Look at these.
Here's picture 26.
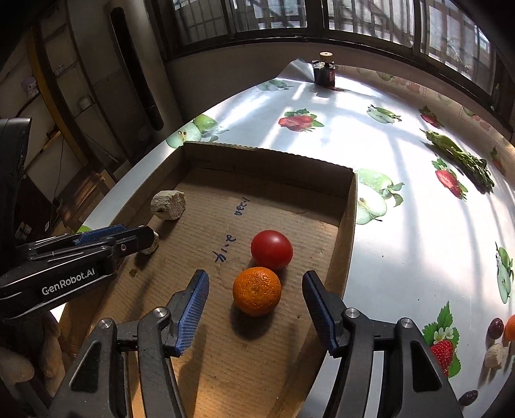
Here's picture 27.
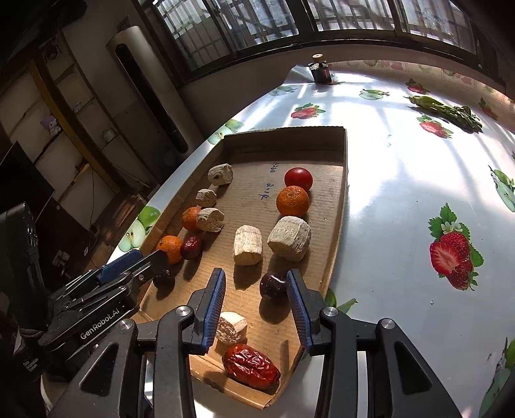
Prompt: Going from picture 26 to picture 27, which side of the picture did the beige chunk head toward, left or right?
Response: Right

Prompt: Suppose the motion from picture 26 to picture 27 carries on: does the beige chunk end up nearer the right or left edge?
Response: Right

